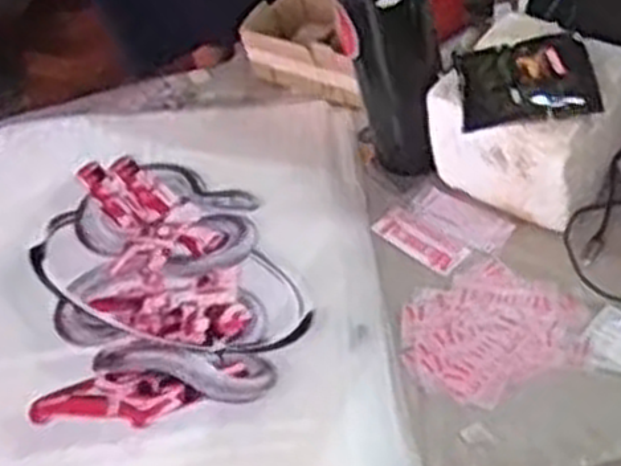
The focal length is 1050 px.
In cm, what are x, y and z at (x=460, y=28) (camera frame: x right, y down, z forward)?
(15.1, -20.7, 106.2)

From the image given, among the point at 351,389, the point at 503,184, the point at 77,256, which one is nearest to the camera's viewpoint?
the point at 351,389

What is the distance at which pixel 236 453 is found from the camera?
0.820 meters

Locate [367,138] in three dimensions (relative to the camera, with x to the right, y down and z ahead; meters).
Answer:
(0.058, -0.095, 1.062)

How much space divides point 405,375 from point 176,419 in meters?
0.184

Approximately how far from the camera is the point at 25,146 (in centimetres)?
111.6

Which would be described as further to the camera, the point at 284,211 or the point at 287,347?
the point at 284,211

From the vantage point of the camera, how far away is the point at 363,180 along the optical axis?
40.09 inches

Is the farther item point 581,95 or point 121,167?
point 121,167

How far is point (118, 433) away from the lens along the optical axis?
2.824ft

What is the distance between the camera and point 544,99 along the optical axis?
0.847 meters

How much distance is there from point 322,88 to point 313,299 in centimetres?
28.3

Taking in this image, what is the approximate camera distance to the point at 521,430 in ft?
2.628

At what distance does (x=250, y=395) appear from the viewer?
86.2 cm

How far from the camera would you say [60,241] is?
103.8 cm

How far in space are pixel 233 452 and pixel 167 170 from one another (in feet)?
1.140

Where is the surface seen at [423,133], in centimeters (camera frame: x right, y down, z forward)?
(10.3, -9.1, 95.8)

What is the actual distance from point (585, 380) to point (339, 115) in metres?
0.410

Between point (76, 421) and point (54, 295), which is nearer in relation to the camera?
point (76, 421)

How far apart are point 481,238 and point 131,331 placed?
31.3 centimetres

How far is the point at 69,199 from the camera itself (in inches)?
42.17

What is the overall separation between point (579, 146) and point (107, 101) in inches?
20.68

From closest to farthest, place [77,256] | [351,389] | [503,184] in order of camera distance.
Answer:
[351,389] → [503,184] → [77,256]
